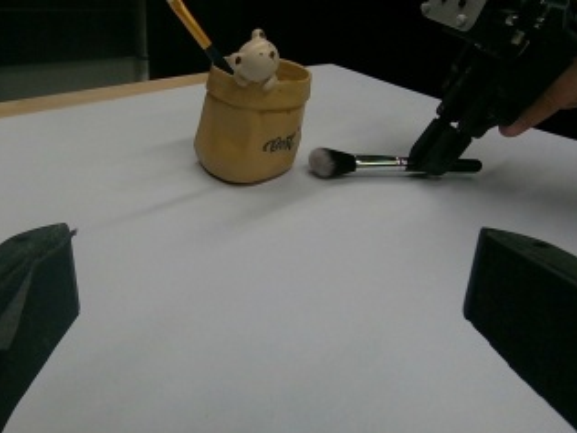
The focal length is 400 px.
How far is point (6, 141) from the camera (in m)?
0.33
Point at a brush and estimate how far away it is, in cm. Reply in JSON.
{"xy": [331, 161], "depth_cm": 31.2}
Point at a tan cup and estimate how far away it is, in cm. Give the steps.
Location: (247, 137)
Edges: (203, 109), (299, 130)
Apparent size = sqrt((299 - 203)**2 + (130 - 109)**2) = 98 px
Real size ~ 7.3 cm
Depth = focal length * real size / apparent size = 400 * 7.3 / 98 = 29.8 cm
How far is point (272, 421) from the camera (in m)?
0.15
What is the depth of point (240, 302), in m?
0.20
